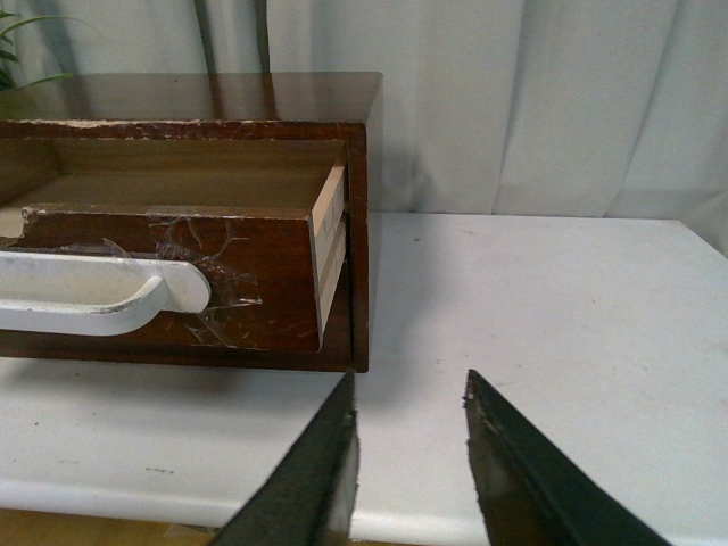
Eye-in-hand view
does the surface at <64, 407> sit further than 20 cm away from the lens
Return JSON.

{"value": true}

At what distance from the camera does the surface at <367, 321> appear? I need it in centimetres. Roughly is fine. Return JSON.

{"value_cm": 36}

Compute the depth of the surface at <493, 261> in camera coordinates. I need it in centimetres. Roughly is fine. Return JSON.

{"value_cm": 55}

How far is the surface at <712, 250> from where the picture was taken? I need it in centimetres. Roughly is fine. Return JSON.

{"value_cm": 57}

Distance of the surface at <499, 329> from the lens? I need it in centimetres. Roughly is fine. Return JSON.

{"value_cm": 44}

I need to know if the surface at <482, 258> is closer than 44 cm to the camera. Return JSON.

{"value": false}

